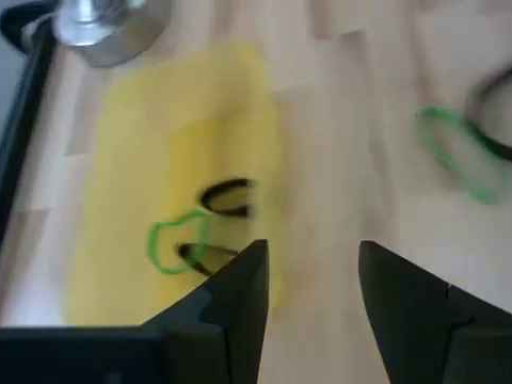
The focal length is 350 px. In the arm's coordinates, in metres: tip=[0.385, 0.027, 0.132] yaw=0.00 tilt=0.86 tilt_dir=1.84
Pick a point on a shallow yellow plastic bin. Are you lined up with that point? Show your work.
Shallow yellow plastic bin: at (187, 133)
Going straight down, the gripper lands at: (360, 311)
Offset right in the picture: about -0.134 m
Offset up in the picture: about 0.155 m
Picture right, in the arm's axes = (cos(yaw), sin(yaw)) = (cos(0.00), sin(0.00)) = (1.000, 0.000)
Picture up, in the arm's axes = (-sin(yaw), cos(yaw)) = (0.000, 1.000)
Move = offset right * picture right + offset up * picture up = -0.134 * (1.000, 0.000) + 0.155 * (0.000, 1.000) = (-0.134, 0.155) m
Goal = tip + move = (0.385, 0.027) + (-0.134, 0.155) = (0.251, 0.182) m
Distance to move = sqrt((-0.134)^2 + 0.155^2) = 0.205 m
Lined up (within 0.02 m)? 0.205 >= 0.02, so no
